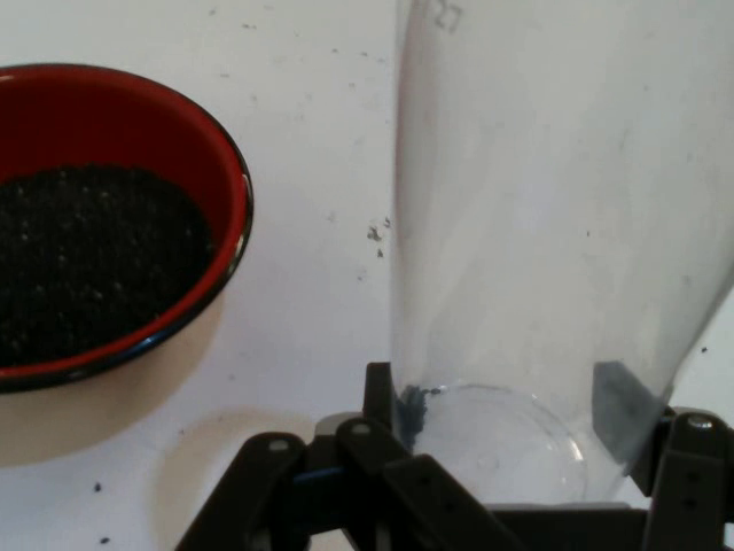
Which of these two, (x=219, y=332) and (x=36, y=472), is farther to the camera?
(x=219, y=332)

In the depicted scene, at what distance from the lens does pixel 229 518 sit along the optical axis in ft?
0.360

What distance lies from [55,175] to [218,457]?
0.146 metres

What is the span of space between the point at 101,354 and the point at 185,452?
6.4 centimetres

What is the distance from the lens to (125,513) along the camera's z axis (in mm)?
251

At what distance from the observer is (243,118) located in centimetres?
38.1

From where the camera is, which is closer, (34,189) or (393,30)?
(34,189)

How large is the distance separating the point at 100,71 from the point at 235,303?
0.375 feet

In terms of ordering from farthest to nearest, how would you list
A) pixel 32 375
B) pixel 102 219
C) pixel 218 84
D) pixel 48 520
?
pixel 218 84 → pixel 102 219 → pixel 48 520 → pixel 32 375

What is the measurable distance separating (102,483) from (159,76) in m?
0.234

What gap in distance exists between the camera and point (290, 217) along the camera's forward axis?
343 mm

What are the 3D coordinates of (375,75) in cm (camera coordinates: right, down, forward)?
(0.6, -12.1, 41.8)

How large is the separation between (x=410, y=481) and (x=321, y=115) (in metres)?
0.307

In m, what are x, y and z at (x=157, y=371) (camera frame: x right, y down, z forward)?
(-0.085, 0.039, 0.286)

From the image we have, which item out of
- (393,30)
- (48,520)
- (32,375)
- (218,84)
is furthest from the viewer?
(393,30)

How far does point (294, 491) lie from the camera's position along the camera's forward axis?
129 millimetres

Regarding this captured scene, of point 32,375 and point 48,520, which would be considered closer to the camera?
point 32,375

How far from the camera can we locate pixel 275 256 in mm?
328

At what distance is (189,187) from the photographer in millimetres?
303

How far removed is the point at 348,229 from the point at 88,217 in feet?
0.400

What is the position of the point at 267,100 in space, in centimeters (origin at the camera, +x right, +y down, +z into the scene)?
(-5.6, -10.0, 39.2)

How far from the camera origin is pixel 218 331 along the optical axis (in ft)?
0.985

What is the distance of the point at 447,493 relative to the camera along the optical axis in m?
0.107
